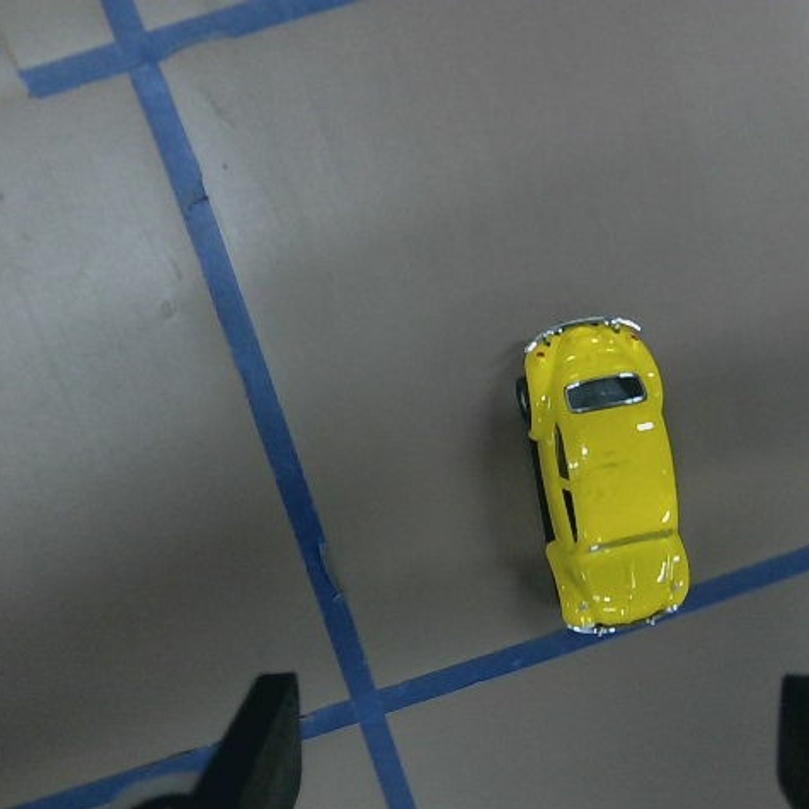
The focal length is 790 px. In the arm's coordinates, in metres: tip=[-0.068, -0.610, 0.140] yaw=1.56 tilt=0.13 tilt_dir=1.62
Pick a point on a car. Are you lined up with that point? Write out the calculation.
Car: at (590, 390)
Going straight down, the gripper lands at: (461, 531)
Error right in the picture: about 0.040 m
Error up in the picture: about 0.052 m
Picture right, in the arm's axes = (cos(yaw), sin(yaw)) = (cos(1.56), sin(1.56)) = (0.011, 1.000)
Picture up, in the arm's axes = (-sin(yaw), cos(yaw)) = (-1.000, 0.011)
Move = error right * picture right + error up * picture up = 0.040 * (0.011, 1.000) + 0.052 * (-1.000, 0.011) = (-0.052, 0.041) m
Goal = tip + move = (-0.068, -0.610) + (-0.052, 0.041) = (-0.120, -0.569) m
Distance to move = sqrt((-0.052)^2 + 0.041^2) = 0.066 m
Lined up (within 0.02 m)? 0.066 >= 0.02, so no
